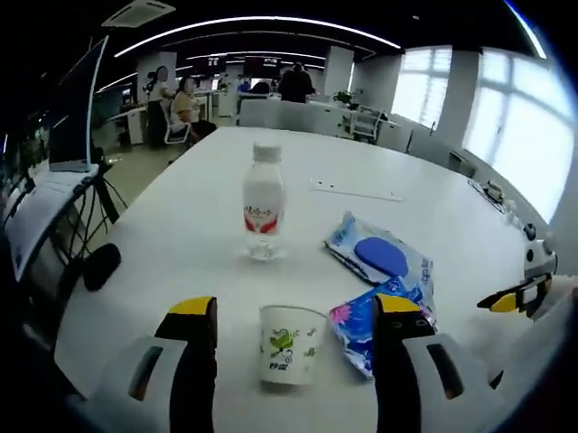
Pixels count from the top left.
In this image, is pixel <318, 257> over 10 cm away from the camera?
Yes

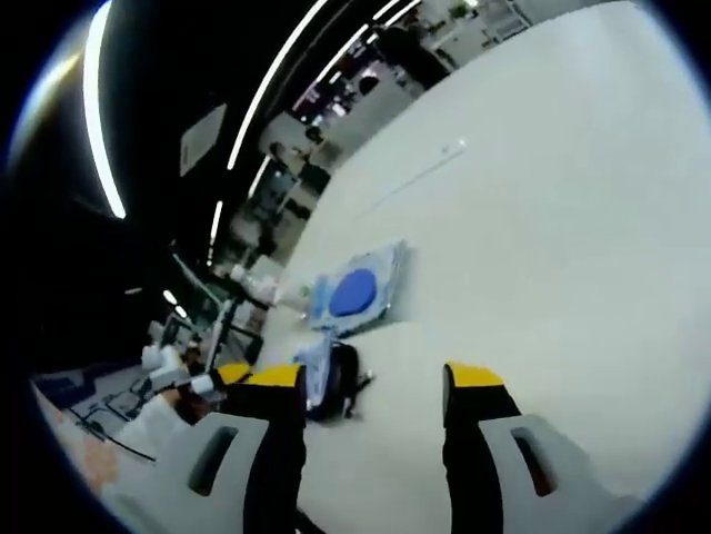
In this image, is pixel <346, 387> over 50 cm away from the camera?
No

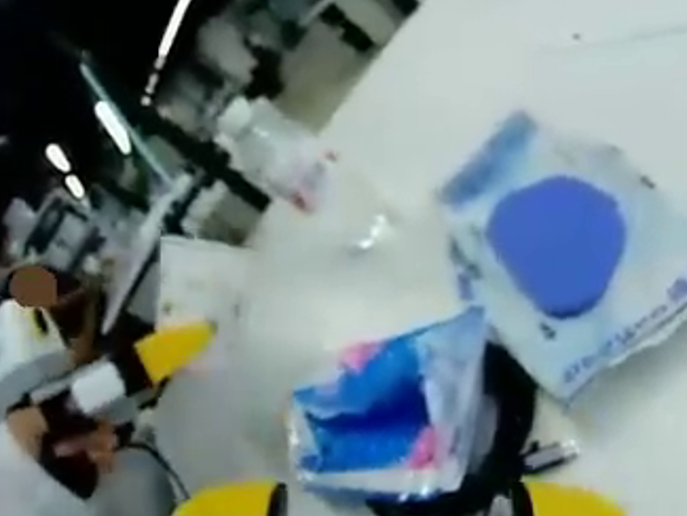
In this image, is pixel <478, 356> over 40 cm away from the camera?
No

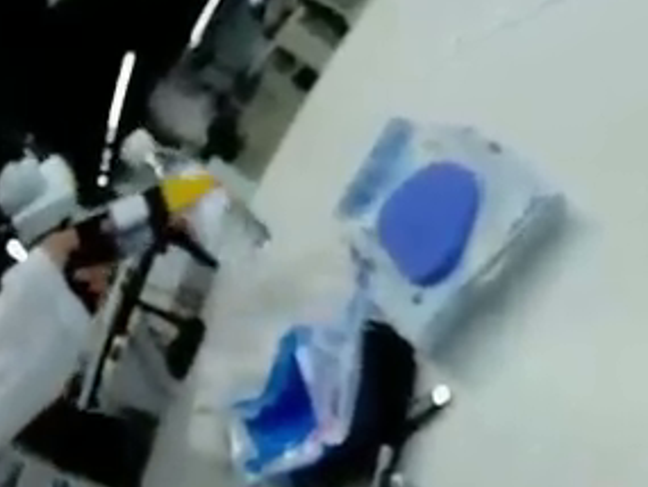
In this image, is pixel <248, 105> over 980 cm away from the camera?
No

